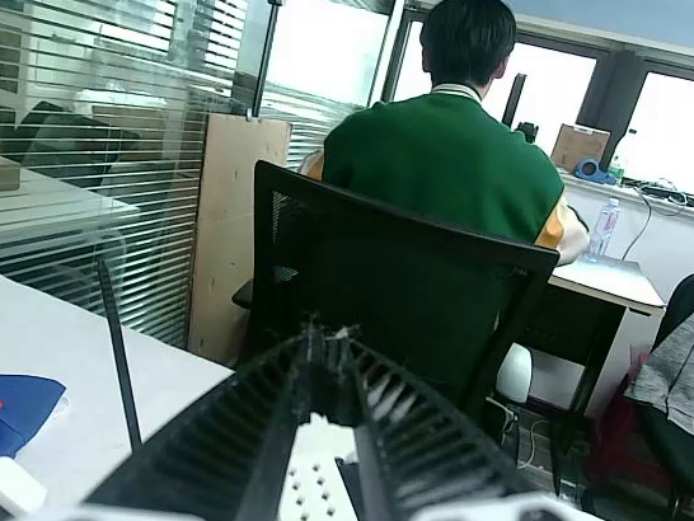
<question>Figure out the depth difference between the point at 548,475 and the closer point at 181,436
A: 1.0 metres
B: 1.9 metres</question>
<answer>B</answer>
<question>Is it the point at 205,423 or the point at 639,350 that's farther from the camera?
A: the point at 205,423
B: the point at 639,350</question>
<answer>B</answer>
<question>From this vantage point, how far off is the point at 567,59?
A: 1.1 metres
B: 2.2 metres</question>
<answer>B</answer>
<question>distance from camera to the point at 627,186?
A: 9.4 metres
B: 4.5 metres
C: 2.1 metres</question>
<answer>C</answer>
